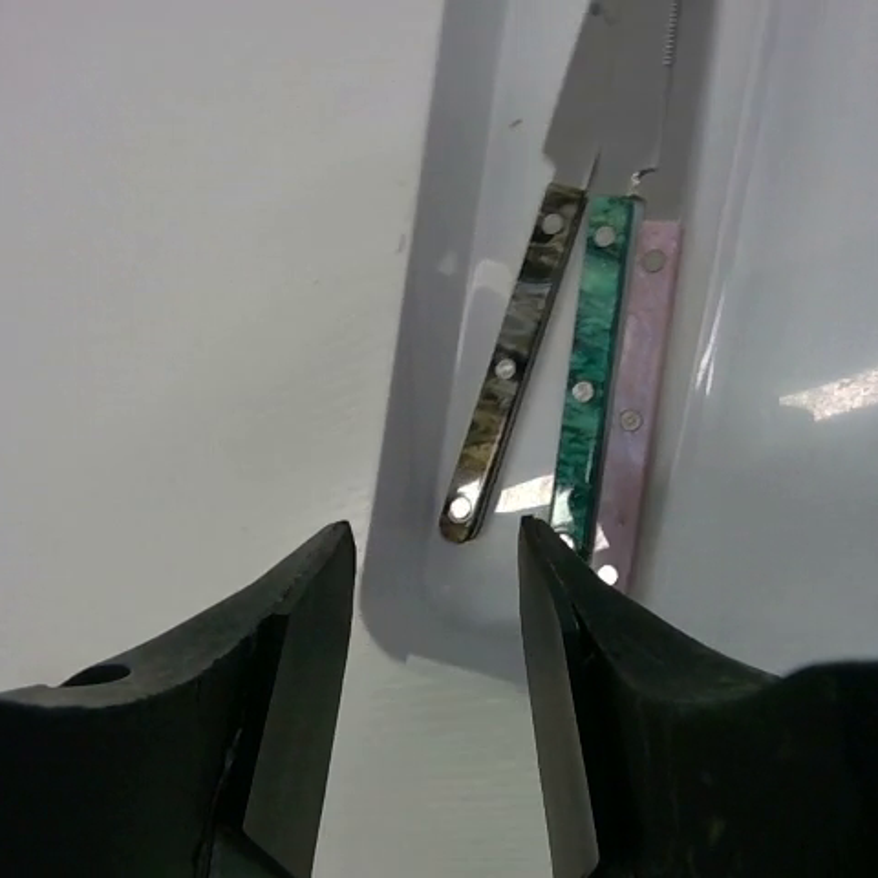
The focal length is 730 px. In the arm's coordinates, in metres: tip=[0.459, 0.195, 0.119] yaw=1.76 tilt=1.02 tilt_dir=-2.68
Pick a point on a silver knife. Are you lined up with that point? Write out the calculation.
Silver knife: pixel (573, 136)
Where the gripper would land, going straight down: (553, 525)
Error right in the image ~ 0.013 m
Error up in the image ~ 0.119 m
Image right, in the arm's axes = (cos(yaw), sin(yaw)) = (cos(1.76), sin(1.76)) = (-0.188, 0.982)
Image up, in the arm's axes = (-sin(yaw), cos(yaw)) = (-0.982, -0.188)
Move = error right * image right + error up * image up = 0.013 * (-0.188, 0.982) + 0.119 * (-0.982, -0.188) = (-0.119, -0.010) m
New position = tip + move = (0.459, 0.195) + (-0.119, -0.010) = (0.340, 0.185) m
Length of the move = sqrt((-0.119)**2 + (-0.010)**2) = 0.119 m
Lined up (within 0.02 m)? 0.119 >= 0.02, so no
